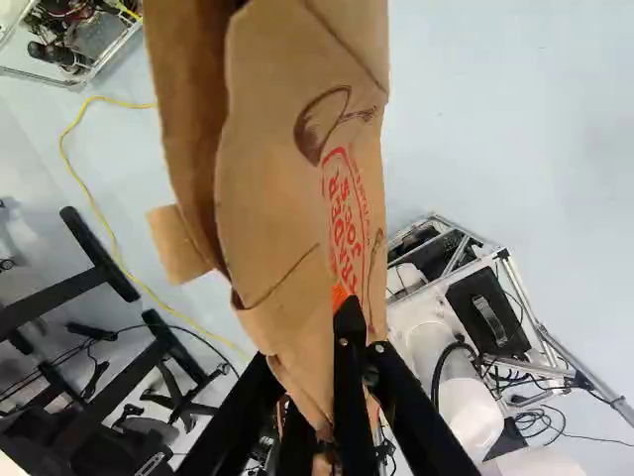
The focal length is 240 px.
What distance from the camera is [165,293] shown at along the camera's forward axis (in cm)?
133.5

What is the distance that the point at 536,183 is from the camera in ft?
3.308

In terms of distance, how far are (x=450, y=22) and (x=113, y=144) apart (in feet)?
5.017

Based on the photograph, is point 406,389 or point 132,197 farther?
point 132,197

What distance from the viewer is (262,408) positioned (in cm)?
10.5

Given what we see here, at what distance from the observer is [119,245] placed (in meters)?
1.260

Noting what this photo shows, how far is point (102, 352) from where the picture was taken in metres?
1.505

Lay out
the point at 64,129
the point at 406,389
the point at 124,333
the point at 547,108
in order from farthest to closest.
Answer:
the point at 124,333
the point at 64,129
the point at 547,108
the point at 406,389

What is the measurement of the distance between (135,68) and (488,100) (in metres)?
1.481

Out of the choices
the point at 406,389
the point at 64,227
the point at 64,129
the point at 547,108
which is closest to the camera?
the point at 406,389

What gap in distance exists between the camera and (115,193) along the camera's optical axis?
1168mm

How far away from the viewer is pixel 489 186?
1.026m

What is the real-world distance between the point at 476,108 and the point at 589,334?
4.332 ft

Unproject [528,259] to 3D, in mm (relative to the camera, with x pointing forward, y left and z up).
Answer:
(1105, -965, -57)

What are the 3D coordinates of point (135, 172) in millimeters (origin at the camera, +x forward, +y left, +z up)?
(1125, 917, 363)

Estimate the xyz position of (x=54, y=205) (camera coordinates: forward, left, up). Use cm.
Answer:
(121.2, 144.1, 22.1)

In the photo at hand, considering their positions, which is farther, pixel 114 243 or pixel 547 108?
pixel 114 243

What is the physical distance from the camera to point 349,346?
12.5 centimetres

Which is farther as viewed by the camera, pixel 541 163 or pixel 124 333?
pixel 124 333

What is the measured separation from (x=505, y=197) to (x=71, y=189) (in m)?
2.108

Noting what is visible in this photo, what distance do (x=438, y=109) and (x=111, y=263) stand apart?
1.796 m

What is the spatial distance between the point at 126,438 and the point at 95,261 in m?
0.895

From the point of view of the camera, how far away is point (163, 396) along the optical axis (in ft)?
4.889
